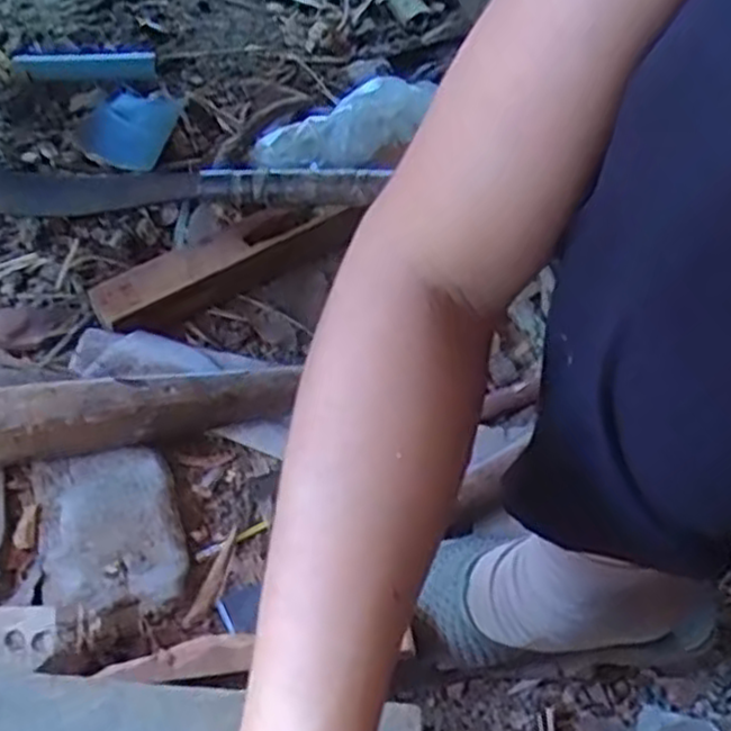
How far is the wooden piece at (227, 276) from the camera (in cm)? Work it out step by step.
Endpoints: (98, 321), (359, 207)
Actual size ≈ 25.1 cm
Apparent size = √((359 − 98)² + (321 − 207)²) = 285 px
Focal length ≈ 830 px
Depth = focal length × actual size ÷ apparent size = 830 × 25.1 ÷ 285 = 73.1 cm
